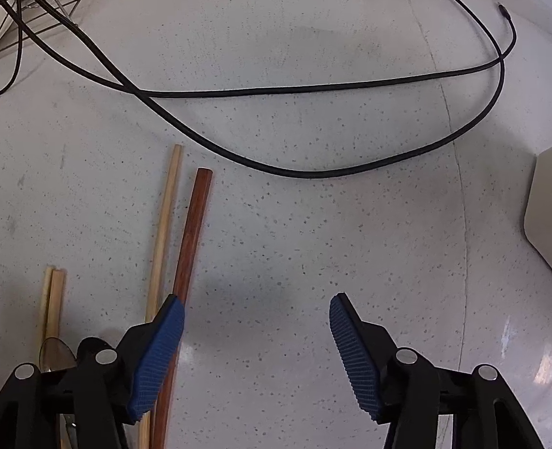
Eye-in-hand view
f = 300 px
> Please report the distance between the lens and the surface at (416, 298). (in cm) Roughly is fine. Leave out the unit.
14
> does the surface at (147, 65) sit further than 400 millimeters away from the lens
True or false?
False.
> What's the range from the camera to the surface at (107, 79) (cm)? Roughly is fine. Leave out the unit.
17
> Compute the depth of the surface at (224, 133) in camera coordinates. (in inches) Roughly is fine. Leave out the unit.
6
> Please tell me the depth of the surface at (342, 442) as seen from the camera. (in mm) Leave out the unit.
130
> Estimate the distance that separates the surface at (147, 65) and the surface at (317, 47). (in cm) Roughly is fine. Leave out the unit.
11
